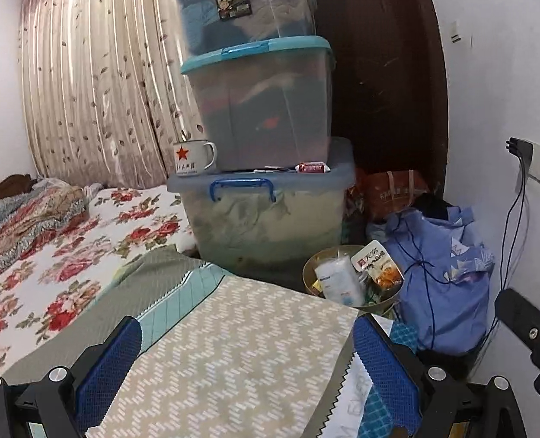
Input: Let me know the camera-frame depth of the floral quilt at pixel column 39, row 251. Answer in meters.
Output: 0.972
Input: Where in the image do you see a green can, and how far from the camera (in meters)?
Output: No green can visible
